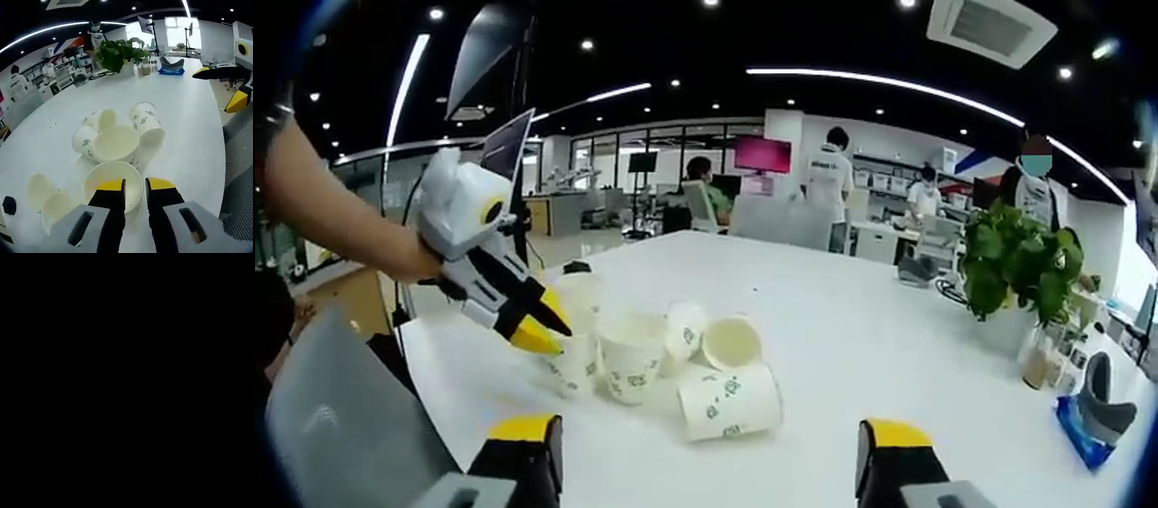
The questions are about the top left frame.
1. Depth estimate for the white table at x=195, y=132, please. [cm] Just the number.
24.7
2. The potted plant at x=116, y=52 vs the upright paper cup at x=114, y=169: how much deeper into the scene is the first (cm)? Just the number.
42.5
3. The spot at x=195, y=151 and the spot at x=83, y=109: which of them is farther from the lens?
spot at x=83, y=109
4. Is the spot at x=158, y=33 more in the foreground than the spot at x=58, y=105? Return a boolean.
False
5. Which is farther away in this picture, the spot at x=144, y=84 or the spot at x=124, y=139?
spot at x=144, y=84
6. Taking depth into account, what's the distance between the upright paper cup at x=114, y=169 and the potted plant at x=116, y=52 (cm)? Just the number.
65.5
